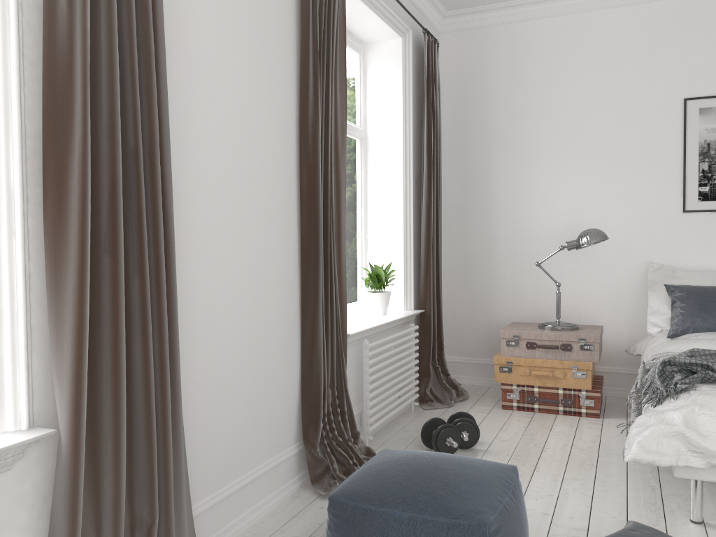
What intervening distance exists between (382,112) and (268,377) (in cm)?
244

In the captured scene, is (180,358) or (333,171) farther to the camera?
(333,171)

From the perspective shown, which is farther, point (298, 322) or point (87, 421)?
point (298, 322)

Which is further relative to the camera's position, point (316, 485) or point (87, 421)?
point (316, 485)

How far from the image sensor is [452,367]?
16.9 ft

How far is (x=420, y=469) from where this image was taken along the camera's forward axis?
2.01 m

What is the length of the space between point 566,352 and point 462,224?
4.72 ft

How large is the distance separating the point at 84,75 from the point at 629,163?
4.04 metres

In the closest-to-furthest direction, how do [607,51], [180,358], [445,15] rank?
[180,358] → [607,51] → [445,15]

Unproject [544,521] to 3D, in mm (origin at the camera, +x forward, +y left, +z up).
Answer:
(2563, -770, -1045)

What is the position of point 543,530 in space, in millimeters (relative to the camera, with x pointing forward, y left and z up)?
(2482, -743, -1048)

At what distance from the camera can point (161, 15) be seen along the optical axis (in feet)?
6.21

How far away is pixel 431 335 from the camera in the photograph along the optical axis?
449 cm

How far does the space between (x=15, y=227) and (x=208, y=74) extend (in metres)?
1.00

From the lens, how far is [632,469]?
10.3 ft

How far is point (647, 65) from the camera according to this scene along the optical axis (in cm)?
451

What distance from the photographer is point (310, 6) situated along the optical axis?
9.47ft

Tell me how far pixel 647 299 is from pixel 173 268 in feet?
12.4

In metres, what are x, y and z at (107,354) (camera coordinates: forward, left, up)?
(1.68, 0.68, -0.23)

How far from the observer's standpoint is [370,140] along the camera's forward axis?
450cm

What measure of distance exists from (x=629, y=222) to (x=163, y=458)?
12.8ft

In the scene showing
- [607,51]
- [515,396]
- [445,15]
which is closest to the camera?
[515,396]

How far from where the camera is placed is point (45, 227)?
5.18 feet
